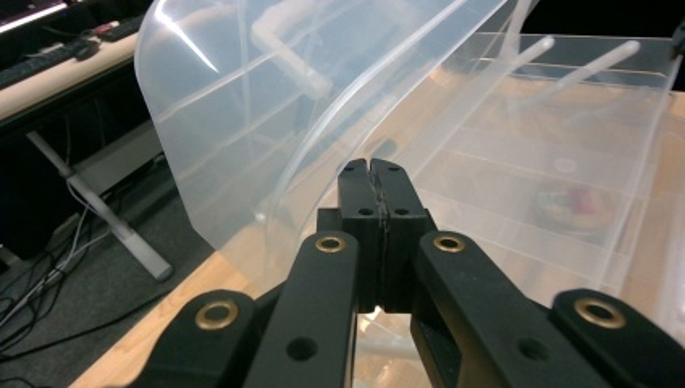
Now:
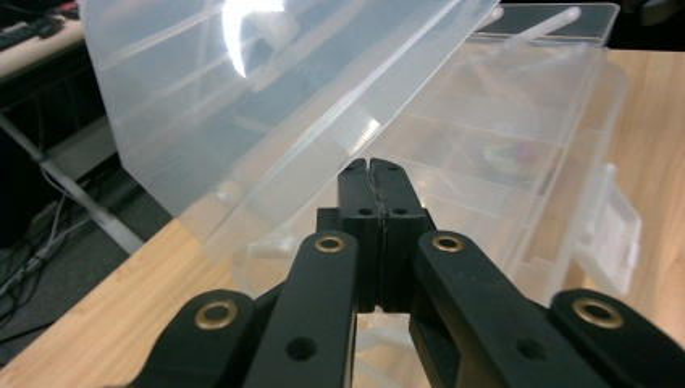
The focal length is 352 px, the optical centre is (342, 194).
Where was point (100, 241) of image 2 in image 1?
[120, 256]
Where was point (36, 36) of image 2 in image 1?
[73, 57]
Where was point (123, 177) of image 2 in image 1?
[143, 191]
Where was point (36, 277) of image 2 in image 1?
[56, 289]
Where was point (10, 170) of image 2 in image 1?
[37, 183]
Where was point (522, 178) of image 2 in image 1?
[577, 228]
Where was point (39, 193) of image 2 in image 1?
[63, 205]
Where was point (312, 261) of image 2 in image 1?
on the gripper
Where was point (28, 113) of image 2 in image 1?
[58, 129]
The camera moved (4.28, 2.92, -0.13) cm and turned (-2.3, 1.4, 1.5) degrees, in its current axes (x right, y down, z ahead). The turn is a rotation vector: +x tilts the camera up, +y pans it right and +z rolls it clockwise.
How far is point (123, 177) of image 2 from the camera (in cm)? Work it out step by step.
Match in image 1: (143, 191)
Lens distortion: small
With the camera's turn undone = (143, 191) rotated by (2.3, -1.4, -1.5) degrees = (131, 182)
Shift in x = 131 - 123 = 8 px, too small to triangulate
Depth by eye ~ 176.7 cm
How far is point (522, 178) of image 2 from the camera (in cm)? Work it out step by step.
Match in image 1: (577, 228)
Lens distortion: small
With the camera's turn undone = (577, 228) rotated by (2.3, -1.4, -1.5) degrees = (565, 207)
Shift in x = 565 - 522 = 43 px
Pixels from centre = 565 - 342 = 223 px
Depth = (focal length * move right - pixels from centre * move ahead) / shift = (352 * 4.28 - 223 * (-0.13)) / 43 = (1506.56 - (-28.99)) / 43 = 1535.55 / 43 = 35.7 cm
